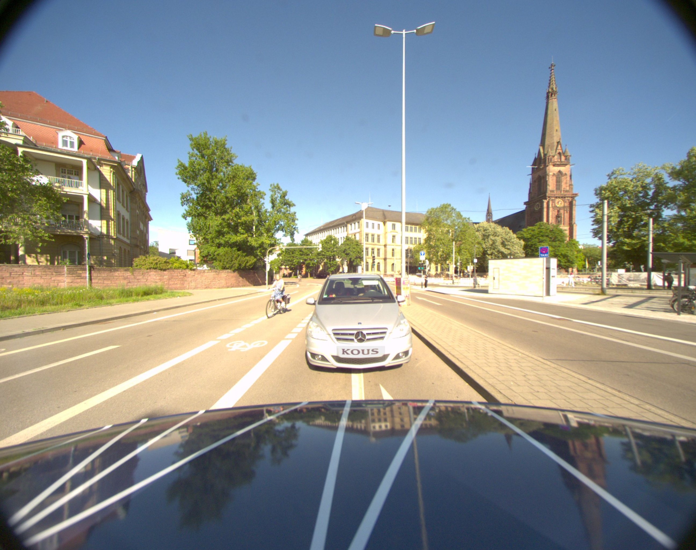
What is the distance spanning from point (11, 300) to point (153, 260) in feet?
46.6

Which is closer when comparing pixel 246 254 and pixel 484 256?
pixel 246 254

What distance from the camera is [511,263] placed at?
61.4 feet

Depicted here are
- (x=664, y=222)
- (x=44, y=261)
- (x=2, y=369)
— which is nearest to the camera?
(x=2, y=369)

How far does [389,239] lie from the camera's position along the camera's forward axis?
262ft

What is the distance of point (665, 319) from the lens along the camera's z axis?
30.3 ft

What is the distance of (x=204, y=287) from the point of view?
1083 inches

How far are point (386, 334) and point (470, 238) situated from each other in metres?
74.9

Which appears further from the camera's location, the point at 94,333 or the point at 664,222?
the point at 664,222

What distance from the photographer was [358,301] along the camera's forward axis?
666 centimetres

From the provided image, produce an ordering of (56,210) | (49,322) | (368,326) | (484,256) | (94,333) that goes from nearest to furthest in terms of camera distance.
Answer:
(368,326), (94,333), (49,322), (56,210), (484,256)

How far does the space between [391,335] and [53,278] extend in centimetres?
2796

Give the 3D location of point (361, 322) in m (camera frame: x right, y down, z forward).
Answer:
(0.20, 0.72, 3.86)

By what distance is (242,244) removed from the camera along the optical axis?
31707mm

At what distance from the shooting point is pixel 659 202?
1573 inches

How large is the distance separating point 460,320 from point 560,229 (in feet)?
312

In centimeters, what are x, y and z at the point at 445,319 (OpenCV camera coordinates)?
(348, 152, 889)

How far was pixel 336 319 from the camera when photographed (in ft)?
13.5

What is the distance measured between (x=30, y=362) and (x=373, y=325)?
292 inches

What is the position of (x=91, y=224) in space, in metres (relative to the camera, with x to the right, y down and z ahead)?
(-29.50, -6.03, 27.92)

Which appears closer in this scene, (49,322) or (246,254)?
(49,322)

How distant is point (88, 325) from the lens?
8778 millimetres

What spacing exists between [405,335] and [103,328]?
10922mm
